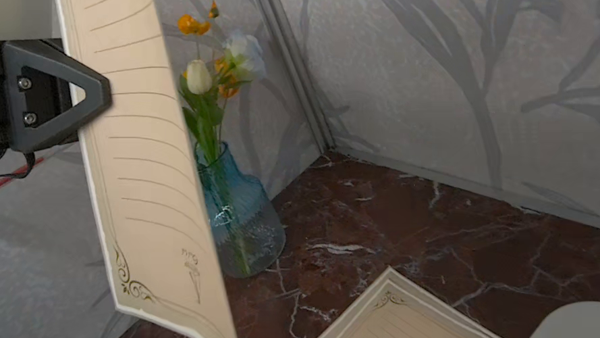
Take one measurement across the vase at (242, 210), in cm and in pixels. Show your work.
Physical size ≈ 19.5 cm
Edge pixels: (228, 149), (258, 272)
Apparent size = √((258 - 228)² + (272 - 149)²) = 127 px
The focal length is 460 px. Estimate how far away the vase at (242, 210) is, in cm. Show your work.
Distance = focal length × physical size / apparent size = 460 × 19.5 / 127 = 70.6 cm
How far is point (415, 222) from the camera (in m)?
0.702
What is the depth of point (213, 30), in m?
0.844
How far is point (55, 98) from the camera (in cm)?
29.9
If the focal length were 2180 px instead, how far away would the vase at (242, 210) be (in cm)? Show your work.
Distance = focal length × physical size / apparent size = 2180 × 19.5 / 127 = 334.7 cm
